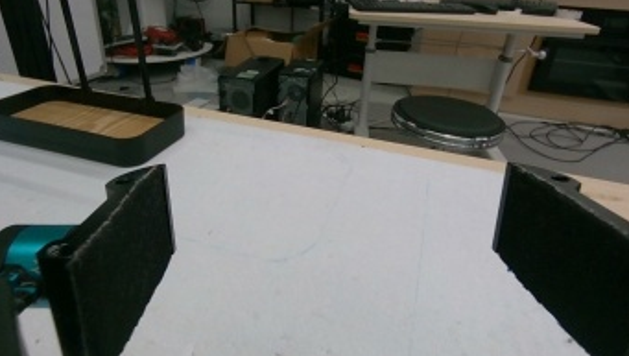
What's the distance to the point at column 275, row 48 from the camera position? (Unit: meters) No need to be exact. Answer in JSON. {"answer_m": 2.5}
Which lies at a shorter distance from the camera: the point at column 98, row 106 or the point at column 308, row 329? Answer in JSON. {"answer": "point at column 308, row 329"}
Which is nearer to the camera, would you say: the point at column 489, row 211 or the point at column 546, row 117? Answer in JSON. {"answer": "point at column 489, row 211"}
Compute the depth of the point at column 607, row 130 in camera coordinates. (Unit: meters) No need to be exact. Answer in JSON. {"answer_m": 2.3}
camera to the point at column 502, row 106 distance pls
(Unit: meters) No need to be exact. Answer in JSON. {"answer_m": 2.4}
